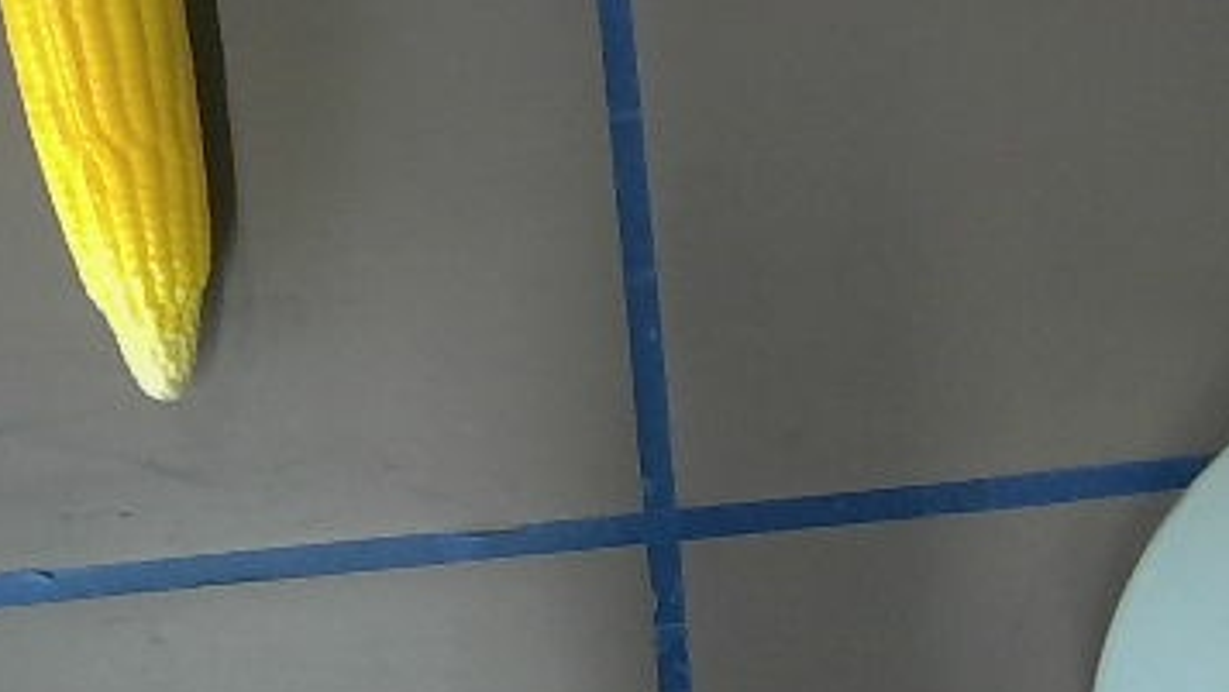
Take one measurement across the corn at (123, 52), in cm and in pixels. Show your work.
Physical size ~ 4.5 cm
Edges: (19, 74), (188, 40)
Size in pixels = sqrt((188 - 19)**2 + (74 - 40)**2) = 172 px
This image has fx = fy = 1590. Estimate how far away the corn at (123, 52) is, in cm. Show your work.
Depth = focal length * physical size / size in pixels = 1590 * 4.5 / 172 = 41.6 cm
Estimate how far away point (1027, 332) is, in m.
0.45
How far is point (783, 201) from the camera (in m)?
0.45
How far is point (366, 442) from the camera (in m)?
0.46
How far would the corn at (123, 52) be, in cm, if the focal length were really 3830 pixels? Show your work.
Depth = focal length * physical size / size in pixels = 3830 * 4.5 / 172 = 100.2 cm
